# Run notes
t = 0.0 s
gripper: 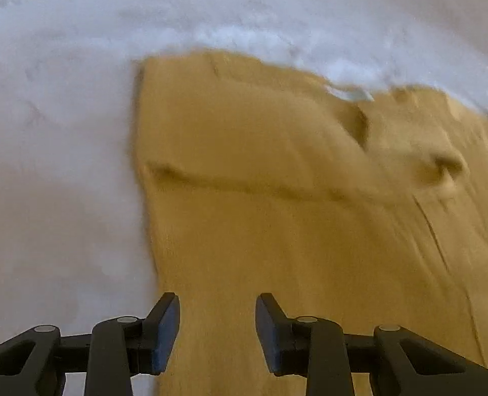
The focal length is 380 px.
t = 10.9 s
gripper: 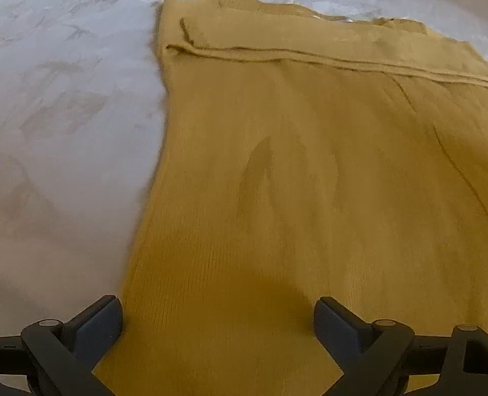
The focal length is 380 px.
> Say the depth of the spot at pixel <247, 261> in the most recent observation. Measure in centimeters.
15.0
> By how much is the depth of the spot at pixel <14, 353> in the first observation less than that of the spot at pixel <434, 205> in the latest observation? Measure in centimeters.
10.8
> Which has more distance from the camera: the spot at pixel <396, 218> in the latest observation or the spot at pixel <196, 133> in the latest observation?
spot at pixel <196, 133> in the latest observation
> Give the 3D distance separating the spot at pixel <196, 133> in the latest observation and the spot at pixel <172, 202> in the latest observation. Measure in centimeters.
5.2
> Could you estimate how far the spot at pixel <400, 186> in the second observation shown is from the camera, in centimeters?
19.0
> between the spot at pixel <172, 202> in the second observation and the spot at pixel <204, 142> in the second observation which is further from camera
spot at pixel <204, 142> in the second observation
